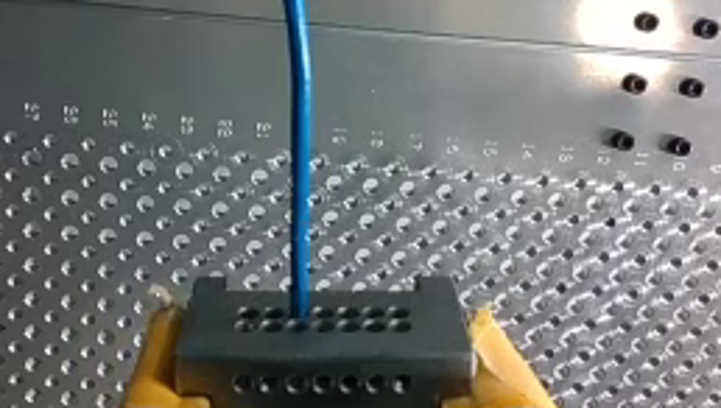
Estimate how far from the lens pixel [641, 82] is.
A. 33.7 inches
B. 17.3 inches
B.
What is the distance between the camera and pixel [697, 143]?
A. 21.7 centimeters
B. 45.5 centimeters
B.
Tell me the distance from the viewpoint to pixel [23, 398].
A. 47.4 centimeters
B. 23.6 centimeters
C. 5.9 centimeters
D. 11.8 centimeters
A.
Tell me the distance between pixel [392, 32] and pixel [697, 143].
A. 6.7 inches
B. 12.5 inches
A.
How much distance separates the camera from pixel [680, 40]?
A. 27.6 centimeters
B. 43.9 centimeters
B.
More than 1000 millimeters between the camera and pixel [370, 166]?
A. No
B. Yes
A.
